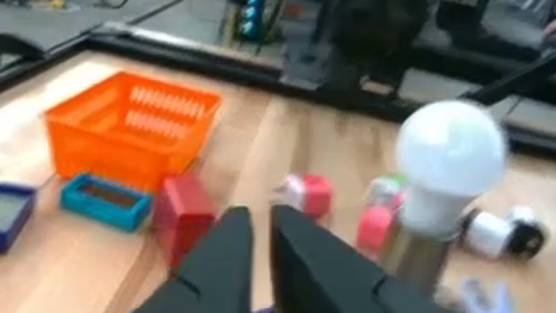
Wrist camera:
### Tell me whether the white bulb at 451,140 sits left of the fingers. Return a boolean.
false

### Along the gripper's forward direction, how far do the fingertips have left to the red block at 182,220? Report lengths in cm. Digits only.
21.9

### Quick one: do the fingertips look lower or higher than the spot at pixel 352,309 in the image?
higher

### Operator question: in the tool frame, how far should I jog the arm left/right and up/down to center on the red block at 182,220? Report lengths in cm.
3.0 to the left and 12.1 down

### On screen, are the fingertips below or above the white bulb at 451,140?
below

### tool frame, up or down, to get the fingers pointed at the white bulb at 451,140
down

